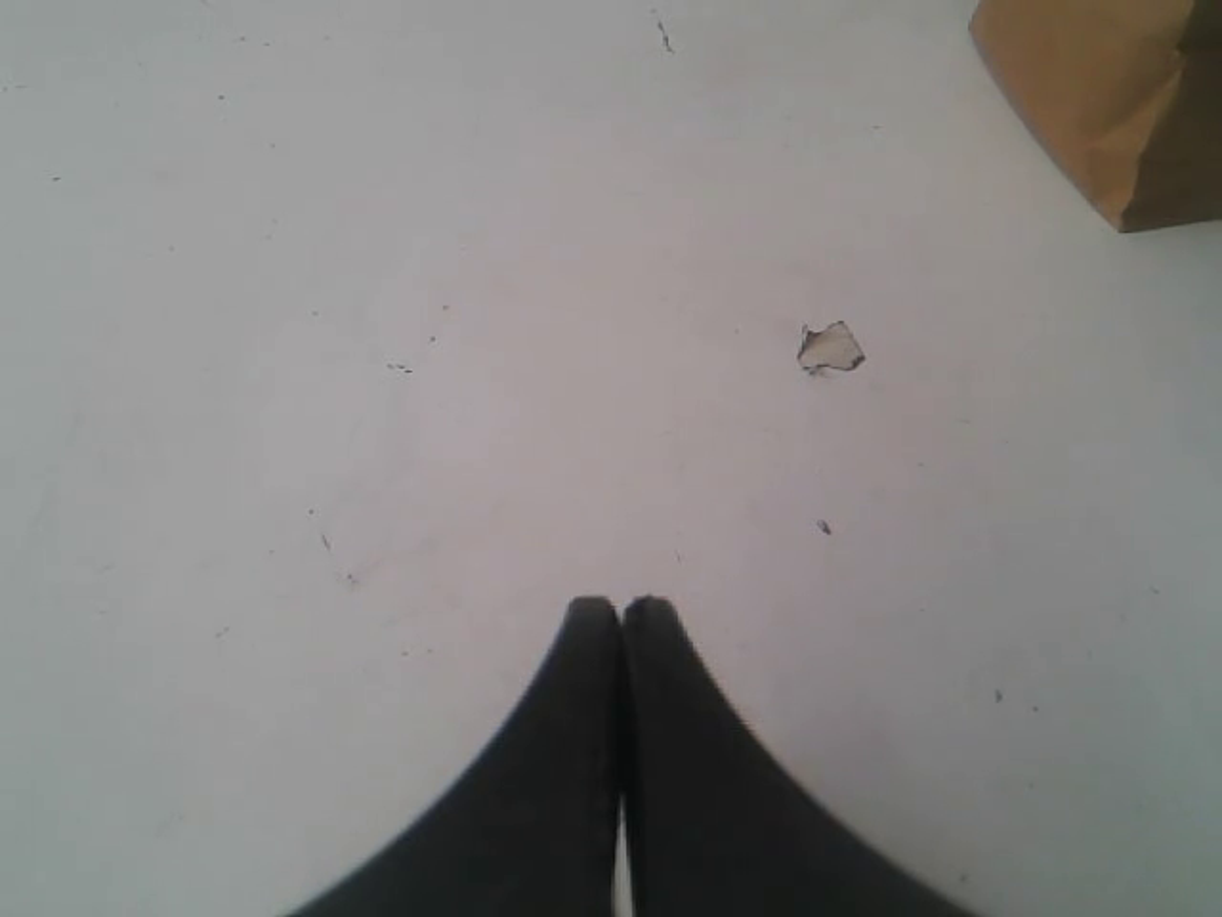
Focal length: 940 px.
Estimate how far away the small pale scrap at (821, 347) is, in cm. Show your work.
Real span ≈ 1.9 cm
Endpoints: (798, 349), (859, 345)
Span in the image = √((859 − 798)² + (349 − 345)²) = 61 px
Depth = focal length × real span ÷ span in the image = 940 × 1.9 ÷ 61 = 29.3 cm
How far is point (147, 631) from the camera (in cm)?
25.4
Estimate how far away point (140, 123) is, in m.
0.431
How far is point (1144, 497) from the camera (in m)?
0.257
